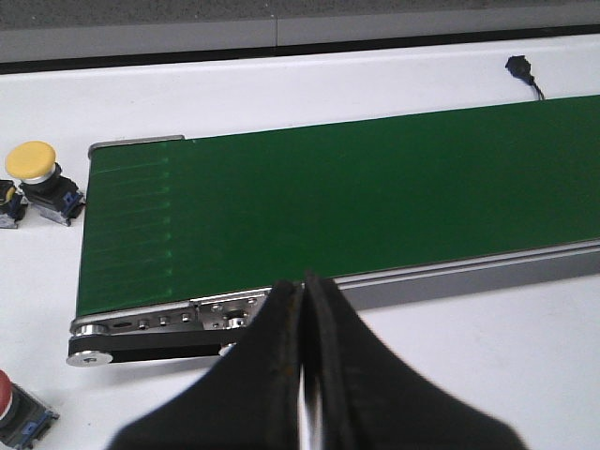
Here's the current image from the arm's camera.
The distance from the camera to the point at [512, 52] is 58.6 centimeters.
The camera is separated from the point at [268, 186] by 37.3 centimeters.
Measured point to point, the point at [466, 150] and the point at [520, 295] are 13.5 centimeters apart.
